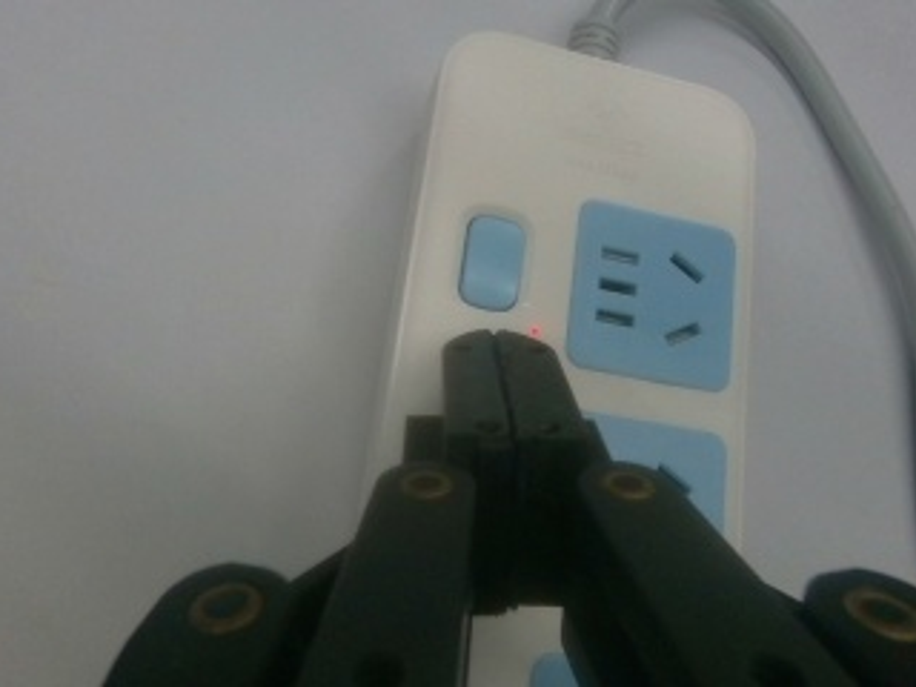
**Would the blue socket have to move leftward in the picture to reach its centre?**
Yes.

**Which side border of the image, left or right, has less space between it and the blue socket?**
Right.

